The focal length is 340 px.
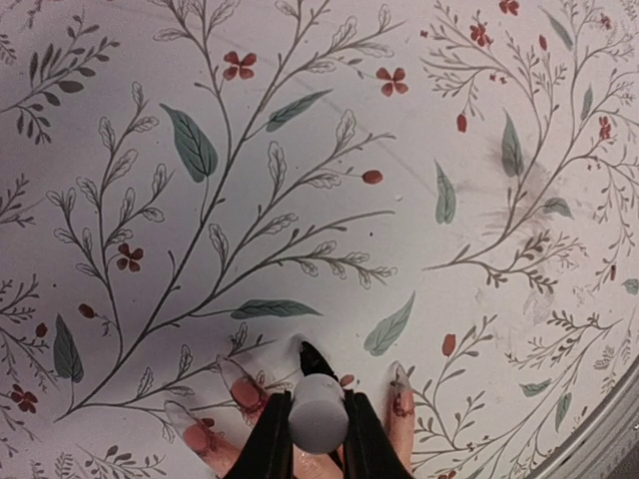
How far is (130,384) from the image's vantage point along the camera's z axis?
0.125m

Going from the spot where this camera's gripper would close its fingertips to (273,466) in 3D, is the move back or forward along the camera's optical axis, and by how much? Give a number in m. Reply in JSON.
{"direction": "back", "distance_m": 0.036}

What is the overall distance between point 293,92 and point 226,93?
0.026 metres

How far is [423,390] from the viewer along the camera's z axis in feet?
0.475

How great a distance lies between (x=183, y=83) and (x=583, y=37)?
0.230 m

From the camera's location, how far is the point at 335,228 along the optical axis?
0.431 feet

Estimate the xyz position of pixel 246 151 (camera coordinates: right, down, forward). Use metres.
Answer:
(-0.026, -0.031, 0.124)

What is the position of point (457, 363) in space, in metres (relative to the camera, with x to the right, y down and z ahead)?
(0.068, 0.062, 0.146)

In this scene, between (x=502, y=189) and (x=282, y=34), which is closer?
(x=282, y=34)

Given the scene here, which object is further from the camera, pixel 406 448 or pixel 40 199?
pixel 406 448

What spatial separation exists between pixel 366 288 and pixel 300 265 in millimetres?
29

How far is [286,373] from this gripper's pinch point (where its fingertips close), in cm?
4.3

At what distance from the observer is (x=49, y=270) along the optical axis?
0.379ft

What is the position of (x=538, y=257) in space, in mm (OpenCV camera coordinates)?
(113, 12, 148)

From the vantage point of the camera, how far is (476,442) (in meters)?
0.155

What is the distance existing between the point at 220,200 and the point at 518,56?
160 millimetres

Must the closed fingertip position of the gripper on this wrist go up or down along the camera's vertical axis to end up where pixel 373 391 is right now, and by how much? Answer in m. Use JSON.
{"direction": "down", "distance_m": 0.019}

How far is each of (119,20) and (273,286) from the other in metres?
0.133

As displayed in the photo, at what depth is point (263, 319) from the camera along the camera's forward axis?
131 millimetres

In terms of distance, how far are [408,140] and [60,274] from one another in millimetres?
158

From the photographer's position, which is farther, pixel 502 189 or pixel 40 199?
pixel 502 189

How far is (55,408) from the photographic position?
12.0 centimetres

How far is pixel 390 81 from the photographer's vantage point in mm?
129

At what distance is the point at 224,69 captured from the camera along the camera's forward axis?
0.119 metres

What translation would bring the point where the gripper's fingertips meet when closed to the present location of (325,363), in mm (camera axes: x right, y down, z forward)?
(4, 1, 39)
